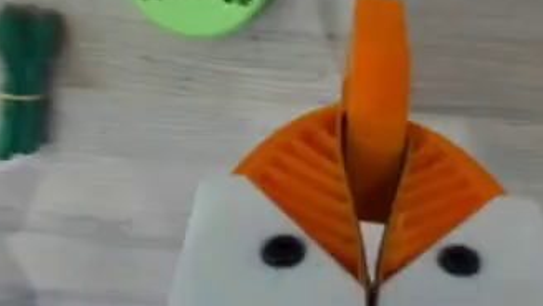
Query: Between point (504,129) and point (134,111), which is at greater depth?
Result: Of the two, point (504,129) and point (134,111), the farther is point (134,111).
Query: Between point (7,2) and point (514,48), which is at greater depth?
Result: Of the two, point (7,2) and point (514,48), the farther is point (7,2).
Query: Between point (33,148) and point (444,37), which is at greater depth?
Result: Of the two, point (33,148) and point (444,37), the farther is point (33,148).
